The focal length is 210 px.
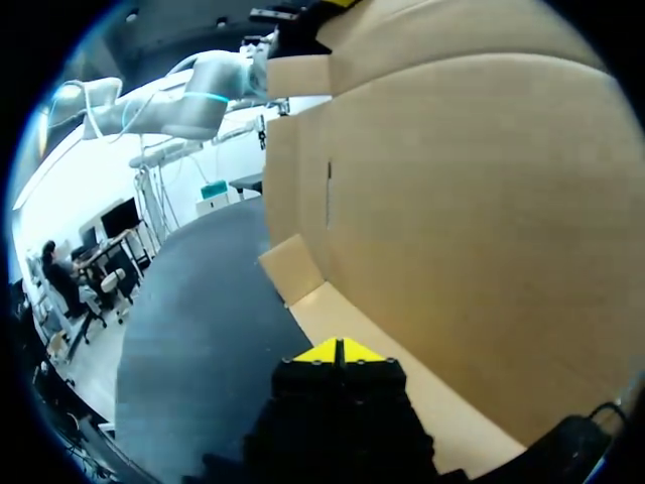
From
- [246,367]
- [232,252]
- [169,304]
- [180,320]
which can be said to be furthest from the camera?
[232,252]

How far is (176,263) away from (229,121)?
2123 millimetres

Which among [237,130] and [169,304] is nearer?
[169,304]

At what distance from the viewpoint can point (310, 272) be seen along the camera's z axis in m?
0.181

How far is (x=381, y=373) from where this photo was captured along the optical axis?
0.240ft

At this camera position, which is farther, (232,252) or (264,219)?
(264,219)

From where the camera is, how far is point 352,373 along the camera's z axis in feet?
0.240

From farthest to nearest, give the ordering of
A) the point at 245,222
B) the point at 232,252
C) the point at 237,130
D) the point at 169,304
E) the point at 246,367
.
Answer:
the point at 237,130 → the point at 245,222 → the point at 232,252 → the point at 169,304 → the point at 246,367

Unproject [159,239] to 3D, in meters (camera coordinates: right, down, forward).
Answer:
(-1.407, -0.154, 1.232)

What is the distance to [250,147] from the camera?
2386 mm

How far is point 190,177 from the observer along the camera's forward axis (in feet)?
6.841

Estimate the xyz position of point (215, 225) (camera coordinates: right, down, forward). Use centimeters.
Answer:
(-27.2, -7.5, 41.0)

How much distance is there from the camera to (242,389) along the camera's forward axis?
0.317 ft

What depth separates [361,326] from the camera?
13.5cm

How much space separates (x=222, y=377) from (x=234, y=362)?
14 mm

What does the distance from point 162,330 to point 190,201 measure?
2828 mm

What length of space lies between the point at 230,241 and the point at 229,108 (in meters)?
1.053

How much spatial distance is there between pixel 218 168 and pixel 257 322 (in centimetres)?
285.4

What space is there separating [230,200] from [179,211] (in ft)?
2.399

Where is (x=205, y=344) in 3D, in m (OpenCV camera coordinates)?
(-0.100, 0.065, 0.128)

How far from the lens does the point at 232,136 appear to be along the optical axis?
1704 millimetres

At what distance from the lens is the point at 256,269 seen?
0.716 ft

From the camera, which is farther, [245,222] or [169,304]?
[245,222]
